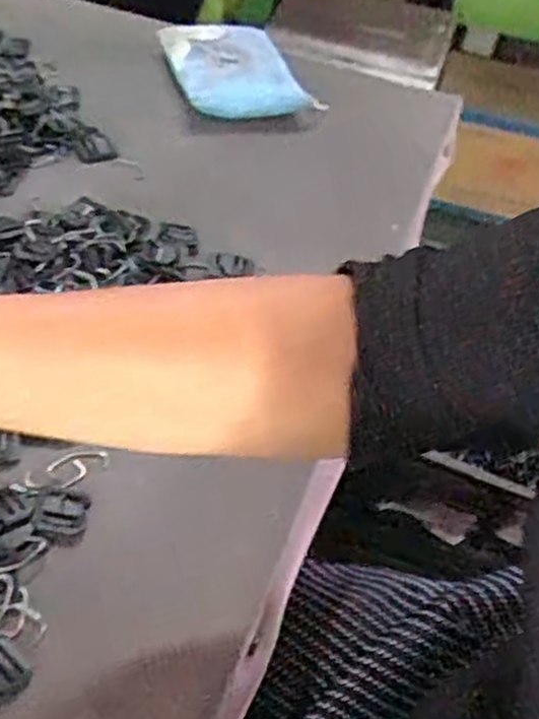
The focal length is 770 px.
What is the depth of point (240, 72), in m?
0.76
